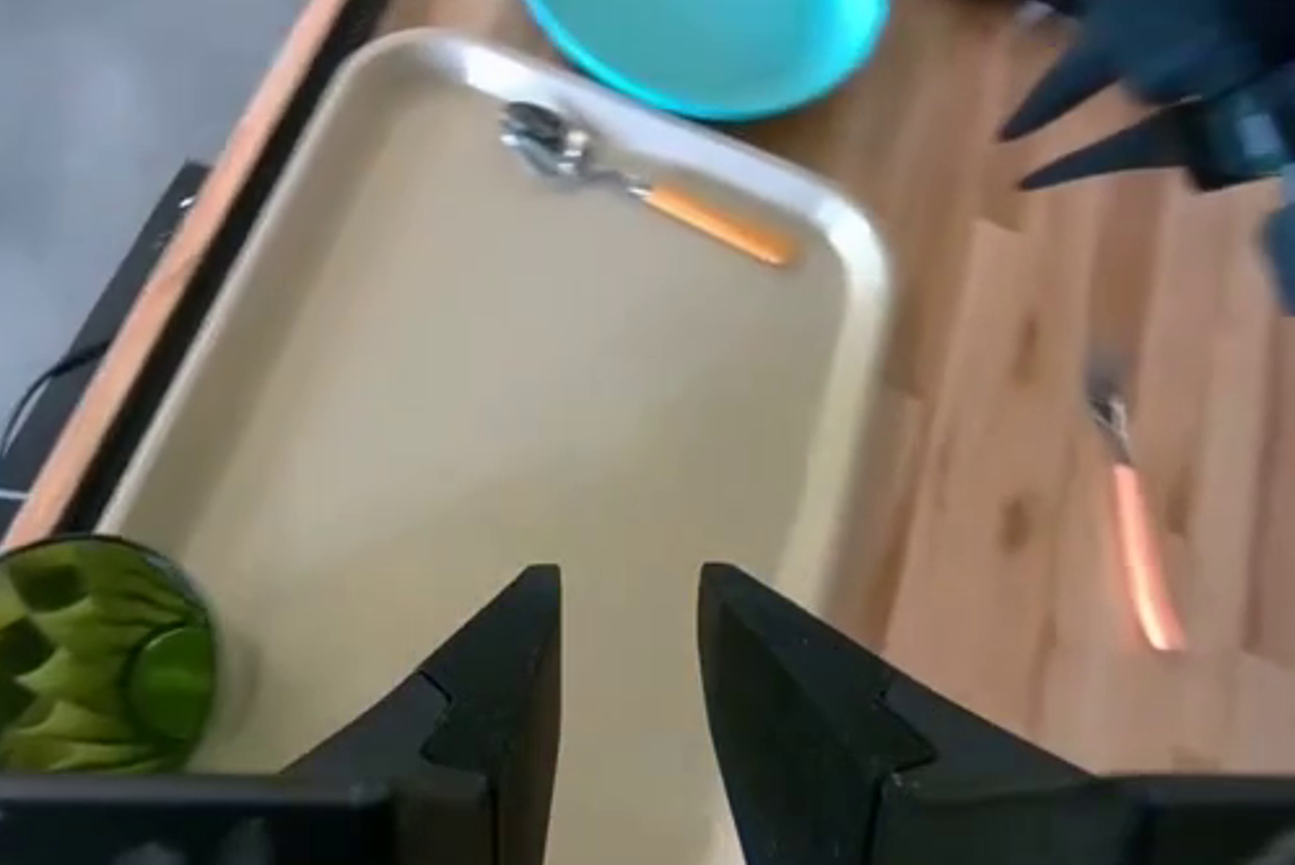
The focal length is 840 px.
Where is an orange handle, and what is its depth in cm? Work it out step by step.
Position in the image: (769, 245)
Edges: (646, 194), (792, 255)
Apparent size = √((792 − 646)² + (255 − 194)²) = 158 px
True size ≈ 9.8 cm
Depth = focal length × true size / apparent size = 840 × 9.8 / 158 = 52.1 cm
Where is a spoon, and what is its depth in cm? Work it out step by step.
Position in the image: (554, 144)
Edges: (501, 118), (774, 264)
Apparent size = √((774 − 501)² + (264 − 118)²) = 310 px
True size ≈ 18.6 cm
Depth = focal length × true size / apparent size = 840 × 18.6 / 310 = 50.4 cm
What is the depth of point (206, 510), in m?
0.428
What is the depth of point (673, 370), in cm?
49.2
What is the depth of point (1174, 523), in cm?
52.5
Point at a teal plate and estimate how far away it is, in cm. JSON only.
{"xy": [717, 50], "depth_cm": 55.7}
